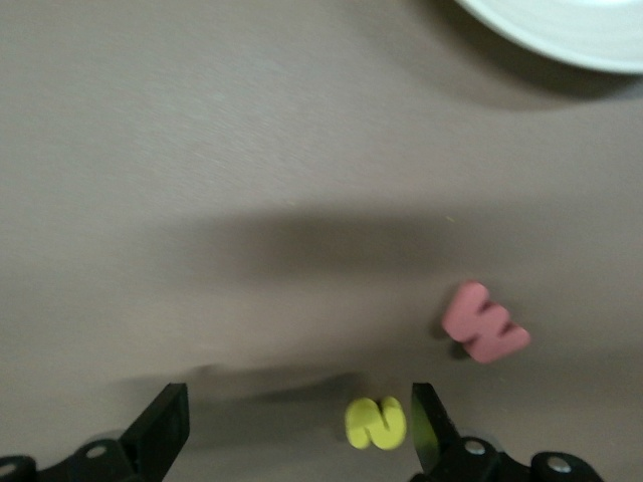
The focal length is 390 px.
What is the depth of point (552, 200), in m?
0.163
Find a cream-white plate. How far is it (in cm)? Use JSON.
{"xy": [593, 34], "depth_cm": 14.2}
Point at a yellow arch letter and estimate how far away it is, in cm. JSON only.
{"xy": [380, 426], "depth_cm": 16.8}
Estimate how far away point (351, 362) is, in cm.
16.9
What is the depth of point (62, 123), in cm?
14.7
